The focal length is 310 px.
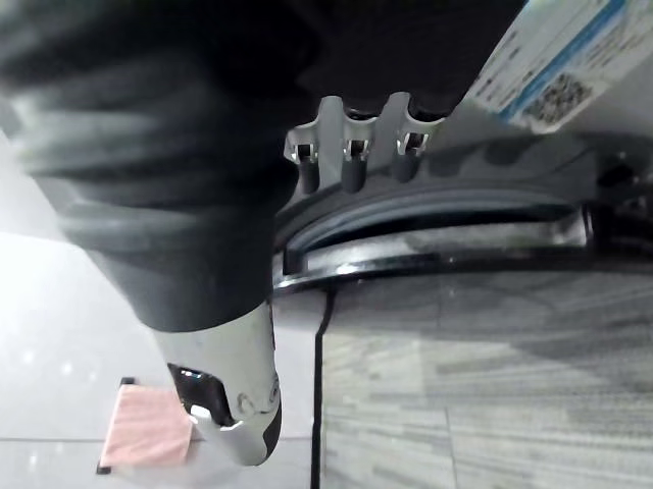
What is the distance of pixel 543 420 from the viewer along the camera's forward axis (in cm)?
62.9

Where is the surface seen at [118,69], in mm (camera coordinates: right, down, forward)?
(-24, -23, 38)

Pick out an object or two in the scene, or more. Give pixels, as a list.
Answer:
- pink mat (149, 427)

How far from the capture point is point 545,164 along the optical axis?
16.0 cm

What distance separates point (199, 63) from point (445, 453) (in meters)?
0.992

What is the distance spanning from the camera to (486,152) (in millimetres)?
160

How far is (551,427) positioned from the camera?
619 mm

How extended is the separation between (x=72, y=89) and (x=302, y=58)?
33 millimetres

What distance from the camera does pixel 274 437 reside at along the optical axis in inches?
5.19

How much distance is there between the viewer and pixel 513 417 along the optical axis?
0.678m

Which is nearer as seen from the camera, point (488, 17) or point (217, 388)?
point (488, 17)

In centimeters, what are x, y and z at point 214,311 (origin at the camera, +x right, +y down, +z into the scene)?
(-2.6, 1.4, 7.7)

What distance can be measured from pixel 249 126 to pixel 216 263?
1.13 inches

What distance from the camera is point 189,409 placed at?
0.100m

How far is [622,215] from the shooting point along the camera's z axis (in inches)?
7.10

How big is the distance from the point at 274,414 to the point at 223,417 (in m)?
0.022

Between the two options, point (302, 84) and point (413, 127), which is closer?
point (302, 84)
